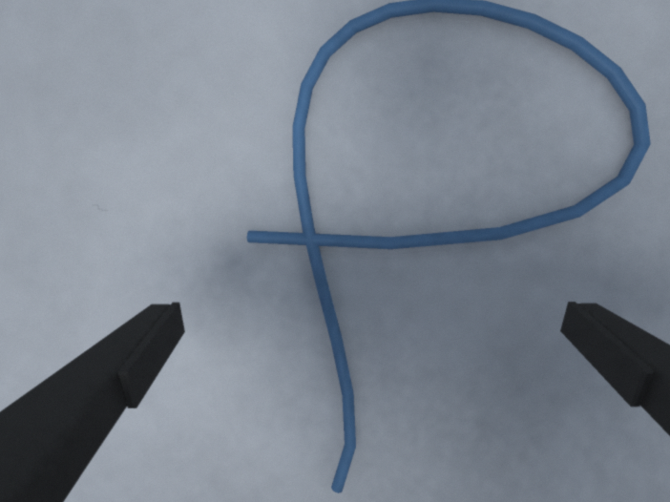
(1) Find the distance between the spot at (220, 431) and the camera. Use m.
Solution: 0.168 m.
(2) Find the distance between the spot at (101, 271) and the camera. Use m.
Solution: 0.166 m.
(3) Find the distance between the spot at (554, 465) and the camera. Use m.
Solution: 0.156 m.
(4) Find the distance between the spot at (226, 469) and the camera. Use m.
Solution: 0.169 m.
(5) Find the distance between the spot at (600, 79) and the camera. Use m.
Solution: 0.142 m.
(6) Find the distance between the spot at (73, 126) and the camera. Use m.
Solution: 0.162 m.
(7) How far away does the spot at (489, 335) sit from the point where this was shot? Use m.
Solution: 0.154 m.
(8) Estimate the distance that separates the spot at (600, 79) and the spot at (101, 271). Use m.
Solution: 0.216 m.
